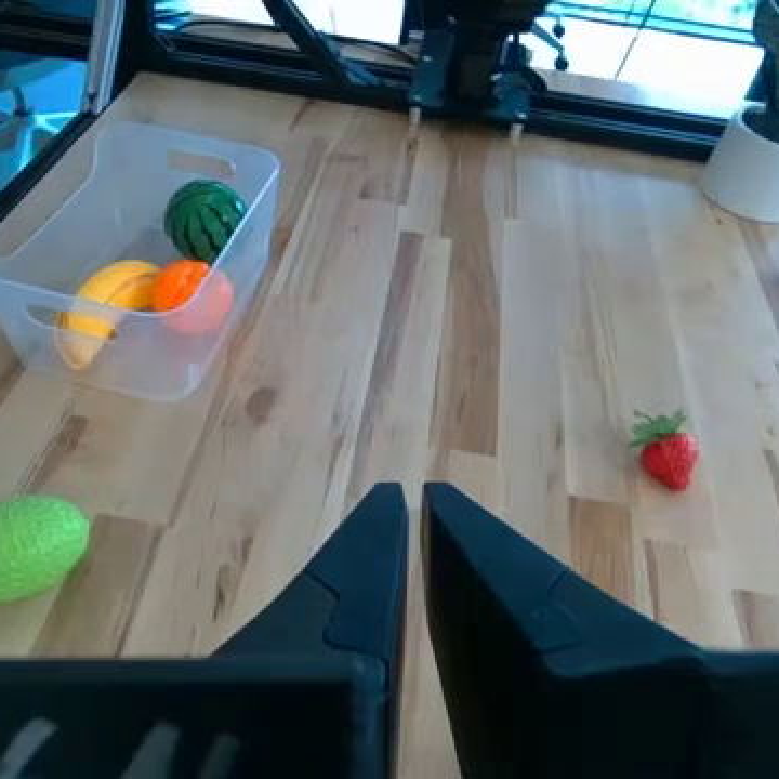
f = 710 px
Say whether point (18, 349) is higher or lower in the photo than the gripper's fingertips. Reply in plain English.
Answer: In the photo, point (18, 349) appears higher than the gripper's fingertips.
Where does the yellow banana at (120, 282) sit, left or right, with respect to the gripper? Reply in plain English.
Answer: Relative to the end effector, the yellow banana at (120, 282) falls on the left.
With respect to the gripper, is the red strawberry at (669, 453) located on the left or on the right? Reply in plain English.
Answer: The lateral correction needed for the red strawberry at (669, 453) is to the right.
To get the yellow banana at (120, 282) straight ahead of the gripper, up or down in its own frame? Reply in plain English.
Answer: In the gripper's frame, pointing straight at the yellow banana at (120, 282) requires the gripper to move down.
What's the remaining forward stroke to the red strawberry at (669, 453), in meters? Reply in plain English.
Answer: For the fingertips to be even with the red strawberry at (669, 453), the arm must advance 0.293 meters.
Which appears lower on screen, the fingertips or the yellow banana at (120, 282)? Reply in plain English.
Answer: In the camera image, the fingertips appear lower than the yellow banana at (120, 282).
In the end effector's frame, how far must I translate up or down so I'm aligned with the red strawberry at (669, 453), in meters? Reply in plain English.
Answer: The gripper's vertical error to the red strawberry at (669, 453), expressed in its own frame, is 0.130 meters down.
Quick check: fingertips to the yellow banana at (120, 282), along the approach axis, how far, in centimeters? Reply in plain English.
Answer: Counting only the direction the gripper points, the yellow banana at (120, 282) is ahead of the jaw tips by 33.8 centimeters.
